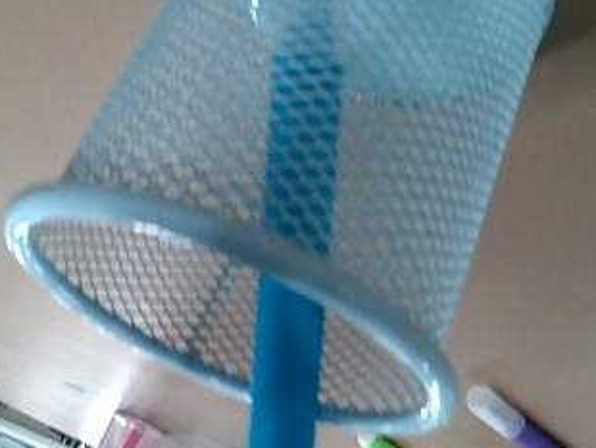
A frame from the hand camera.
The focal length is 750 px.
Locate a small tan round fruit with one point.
The camera can't see the small tan round fruit from here.
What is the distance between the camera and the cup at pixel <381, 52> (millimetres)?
About 121 mm
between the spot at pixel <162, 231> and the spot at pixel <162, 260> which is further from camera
The spot at pixel <162, 260>
